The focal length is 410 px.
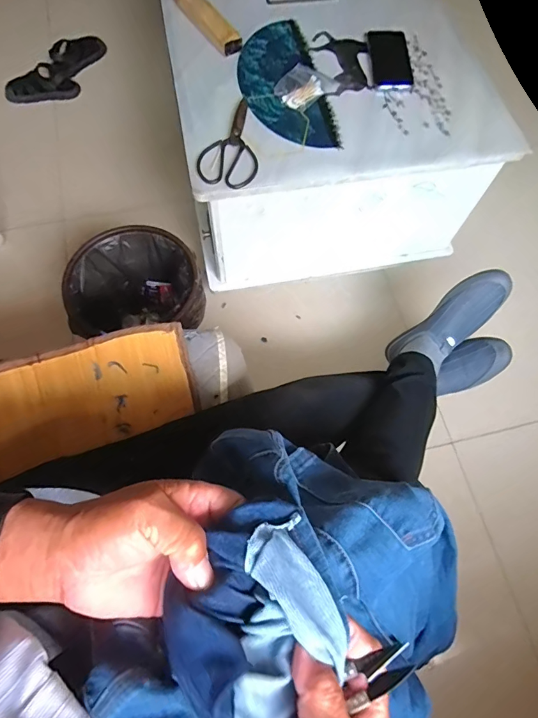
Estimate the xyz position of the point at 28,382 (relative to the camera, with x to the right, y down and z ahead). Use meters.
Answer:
(-0.298, 0.029, 0.508)

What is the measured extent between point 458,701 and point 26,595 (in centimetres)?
88.6

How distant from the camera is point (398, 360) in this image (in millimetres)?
781

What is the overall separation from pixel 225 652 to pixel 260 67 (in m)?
0.918

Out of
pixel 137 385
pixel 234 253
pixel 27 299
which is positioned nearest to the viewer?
pixel 137 385

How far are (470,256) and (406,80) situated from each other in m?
0.510

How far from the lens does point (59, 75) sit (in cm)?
128.2

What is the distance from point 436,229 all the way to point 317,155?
14.71 inches

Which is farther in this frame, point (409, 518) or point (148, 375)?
point (148, 375)

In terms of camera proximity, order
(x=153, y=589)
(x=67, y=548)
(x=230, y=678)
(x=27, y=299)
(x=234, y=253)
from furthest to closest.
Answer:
1. (x=27, y=299)
2. (x=234, y=253)
3. (x=153, y=589)
4. (x=67, y=548)
5. (x=230, y=678)

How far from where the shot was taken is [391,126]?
74.1 cm

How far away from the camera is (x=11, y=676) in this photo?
24.0 centimetres

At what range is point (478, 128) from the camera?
0.750 m

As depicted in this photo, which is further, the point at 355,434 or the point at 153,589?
the point at 355,434

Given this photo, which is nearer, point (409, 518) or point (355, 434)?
point (409, 518)

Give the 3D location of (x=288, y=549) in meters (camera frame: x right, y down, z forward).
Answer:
(0.013, 0.130, 0.280)

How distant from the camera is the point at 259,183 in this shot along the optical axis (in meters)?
0.676

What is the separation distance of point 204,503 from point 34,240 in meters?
1.114

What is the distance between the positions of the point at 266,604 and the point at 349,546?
8.0 centimetres

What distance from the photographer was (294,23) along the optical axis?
0.847m

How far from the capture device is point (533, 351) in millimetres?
1066

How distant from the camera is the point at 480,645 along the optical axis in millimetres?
802

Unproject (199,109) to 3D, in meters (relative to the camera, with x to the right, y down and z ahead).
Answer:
(-0.124, -0.447, 0.736)
